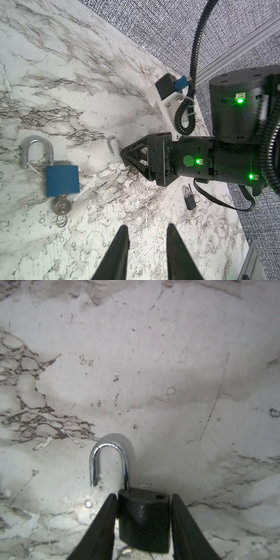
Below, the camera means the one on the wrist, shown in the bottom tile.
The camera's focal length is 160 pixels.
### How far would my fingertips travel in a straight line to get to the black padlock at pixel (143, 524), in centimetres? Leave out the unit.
1.1

